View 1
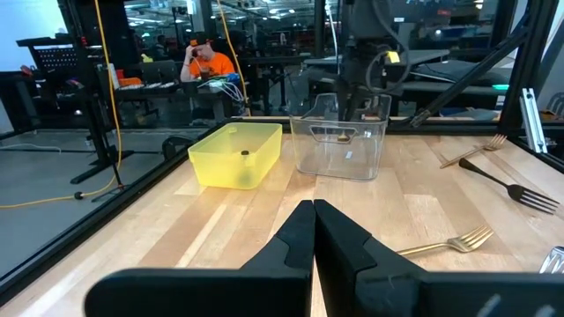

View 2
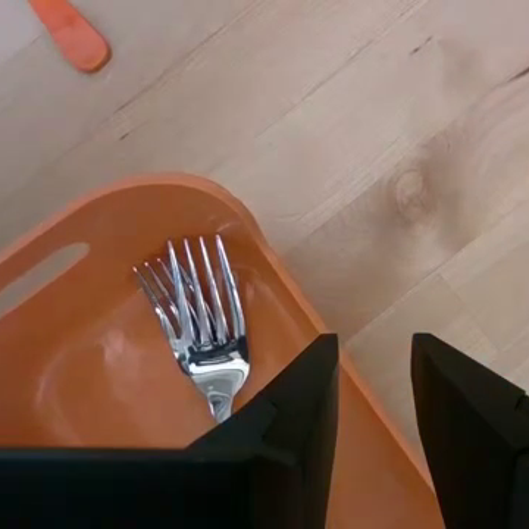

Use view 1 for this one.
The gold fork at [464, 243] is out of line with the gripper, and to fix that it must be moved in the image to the left.
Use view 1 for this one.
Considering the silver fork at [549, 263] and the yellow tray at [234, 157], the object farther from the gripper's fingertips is the yellow tray.
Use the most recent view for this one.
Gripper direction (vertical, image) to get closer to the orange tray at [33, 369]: down.
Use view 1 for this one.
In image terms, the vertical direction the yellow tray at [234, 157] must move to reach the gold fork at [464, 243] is down.
